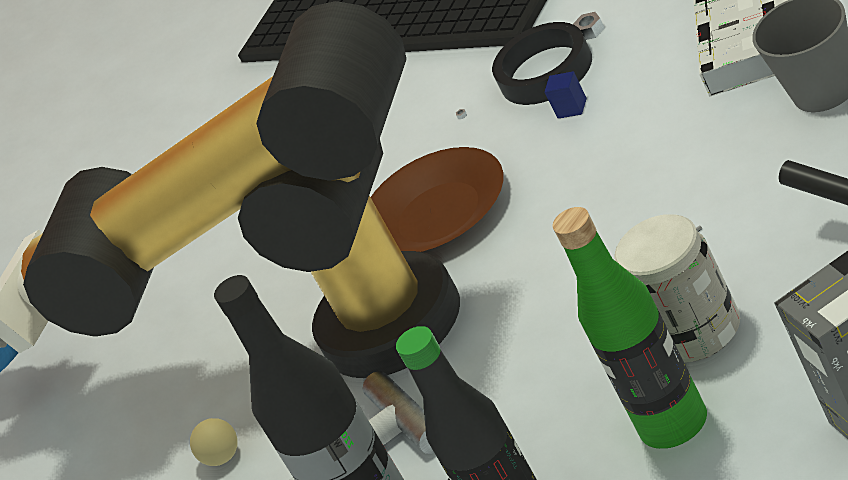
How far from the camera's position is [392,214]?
2.581m

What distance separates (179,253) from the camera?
269.6cm

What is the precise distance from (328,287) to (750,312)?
38.1 centimetres

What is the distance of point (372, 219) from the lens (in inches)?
93.28

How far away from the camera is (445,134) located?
2659 millimetres

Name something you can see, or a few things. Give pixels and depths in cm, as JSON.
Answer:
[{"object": "ball", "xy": [213, 442], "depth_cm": 238.9}, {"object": "bottle", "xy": [460, 416], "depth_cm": 207.4}]

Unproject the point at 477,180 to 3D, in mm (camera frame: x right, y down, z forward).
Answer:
(51, -57, 2565)

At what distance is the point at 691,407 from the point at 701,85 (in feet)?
1.518

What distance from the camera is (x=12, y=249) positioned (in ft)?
9.286

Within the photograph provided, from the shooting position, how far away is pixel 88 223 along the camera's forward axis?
2366mm

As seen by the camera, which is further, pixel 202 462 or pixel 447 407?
pixel 202 462

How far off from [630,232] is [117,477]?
0.553m

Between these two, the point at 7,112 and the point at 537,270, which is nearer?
the point at 537,270

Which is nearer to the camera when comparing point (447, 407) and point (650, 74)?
point (447, 407)

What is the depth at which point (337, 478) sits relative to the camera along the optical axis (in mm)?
2151

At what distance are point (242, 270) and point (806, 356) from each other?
733mm

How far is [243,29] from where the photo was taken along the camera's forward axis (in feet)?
9.749

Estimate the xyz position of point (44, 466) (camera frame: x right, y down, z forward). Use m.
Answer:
(-0.357, 0.213, 2.525)
